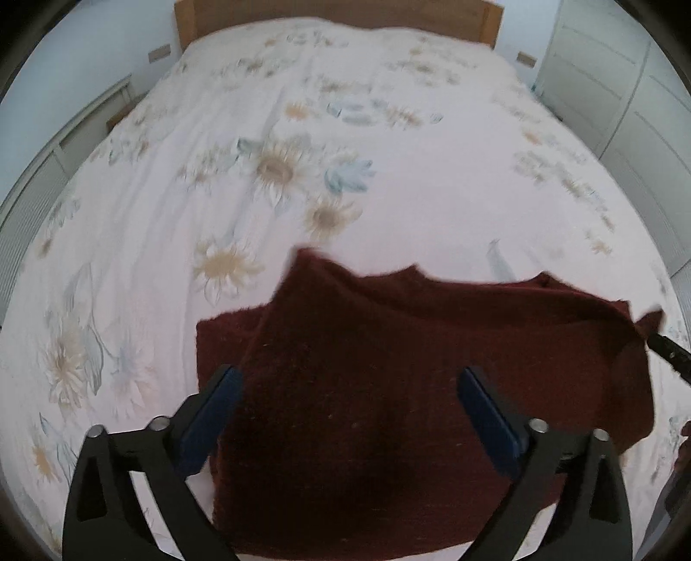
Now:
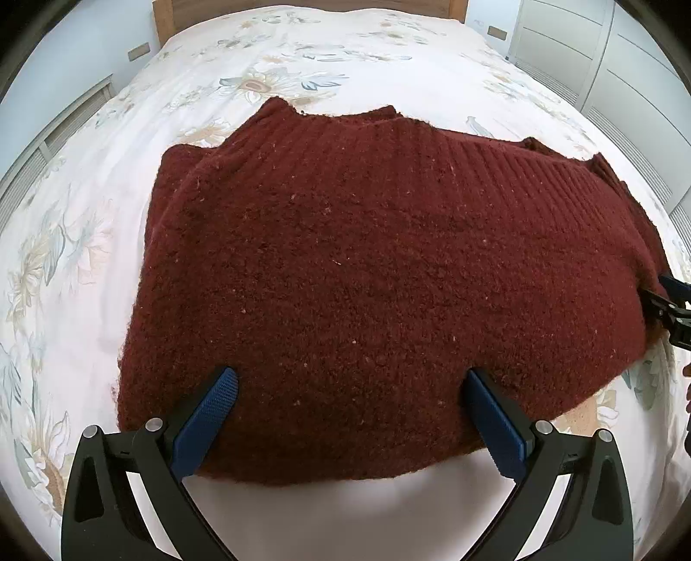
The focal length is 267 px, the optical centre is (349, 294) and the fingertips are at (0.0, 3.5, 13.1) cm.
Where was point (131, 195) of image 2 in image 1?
[165, 318]
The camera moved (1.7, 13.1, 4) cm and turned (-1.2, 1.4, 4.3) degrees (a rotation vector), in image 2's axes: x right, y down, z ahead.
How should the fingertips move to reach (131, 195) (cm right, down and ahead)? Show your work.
In image 1: (165, 318)
Lens distortion: too large to triangulate
Depth ≈ 17.2 cm
Right of the camera ≈ -20.2 cm
Down from the camera ≈ -9.1 cm
Offset = (right, down, depth) - fingertips = (-20.2, -9.1, 17.2) - (0.0, 3.5, 13.1) = (-20.2, -12.6, 4.1) cm
Between the fingers? no
